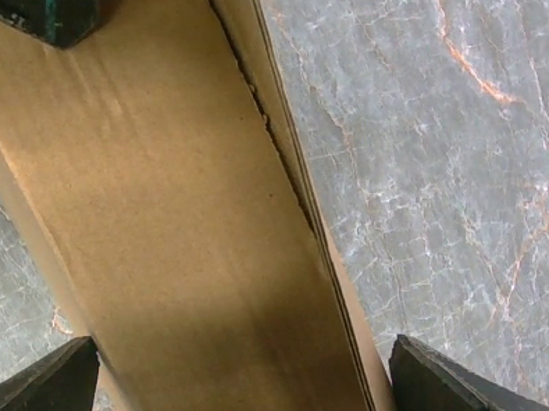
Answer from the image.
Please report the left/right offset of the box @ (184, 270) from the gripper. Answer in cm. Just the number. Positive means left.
1.4

